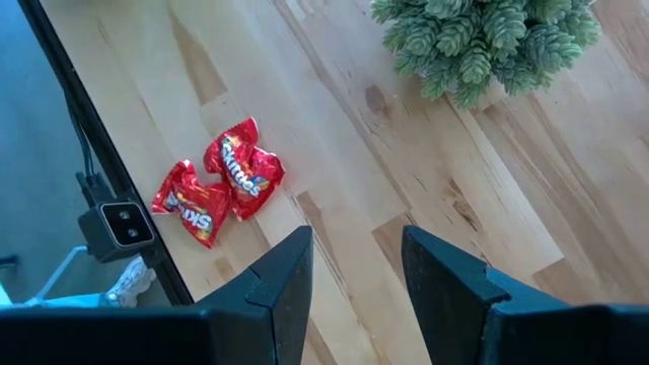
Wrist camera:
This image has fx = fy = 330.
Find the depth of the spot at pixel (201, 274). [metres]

Looks like 0.319 metres.

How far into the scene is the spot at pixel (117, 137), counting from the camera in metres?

That's 0.338 metres.

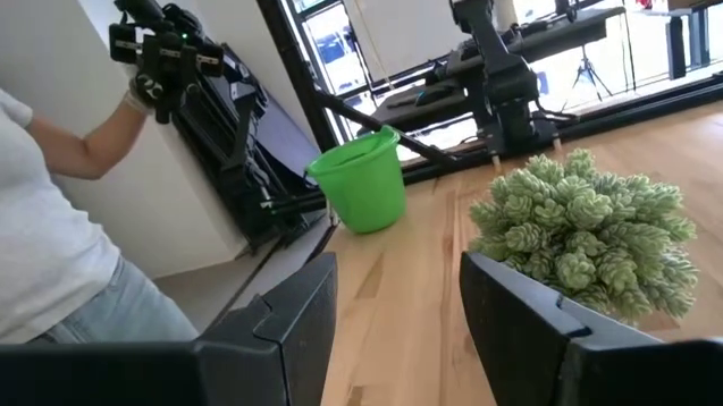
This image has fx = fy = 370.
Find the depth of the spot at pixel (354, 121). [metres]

Looks like 0.735 metres.

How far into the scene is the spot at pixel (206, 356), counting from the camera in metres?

That's 0.037 metres.

